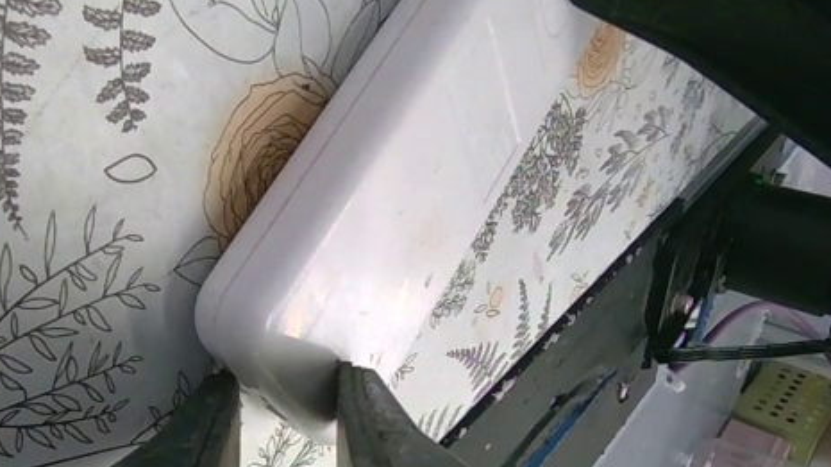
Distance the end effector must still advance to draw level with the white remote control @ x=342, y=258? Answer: roughly 1.0 cm
